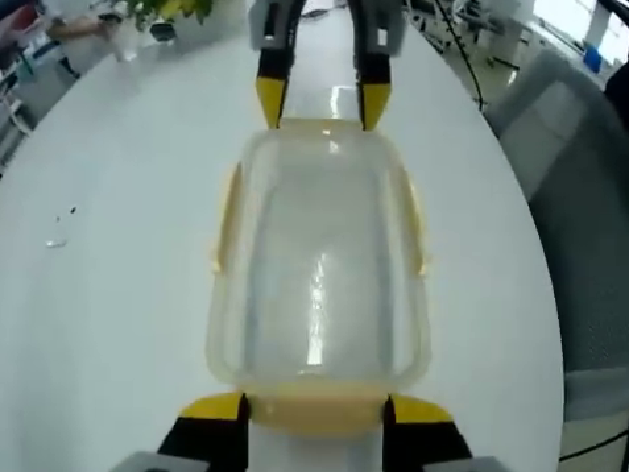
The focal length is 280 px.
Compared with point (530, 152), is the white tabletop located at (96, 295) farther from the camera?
No.
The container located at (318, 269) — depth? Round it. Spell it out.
Twenty centimetres.
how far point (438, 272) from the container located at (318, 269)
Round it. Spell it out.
Eleven centimetres.
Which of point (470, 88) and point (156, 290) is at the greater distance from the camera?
Point (470, 88).
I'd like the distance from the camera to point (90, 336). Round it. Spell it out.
Twenty centimetres.
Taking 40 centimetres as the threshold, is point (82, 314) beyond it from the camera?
No.
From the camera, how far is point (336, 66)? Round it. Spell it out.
Forty-two centimetres.
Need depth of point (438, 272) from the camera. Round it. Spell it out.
Twenty-two centimetres.
